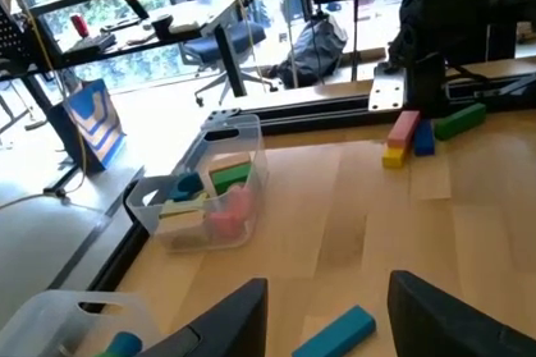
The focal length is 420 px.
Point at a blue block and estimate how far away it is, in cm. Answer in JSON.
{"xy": [324, 349], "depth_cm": 34.8}
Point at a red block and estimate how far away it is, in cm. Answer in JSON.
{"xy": [401, 137], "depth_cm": 54.1}
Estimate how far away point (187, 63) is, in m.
3.092
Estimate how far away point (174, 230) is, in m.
0.503
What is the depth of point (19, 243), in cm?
232.4
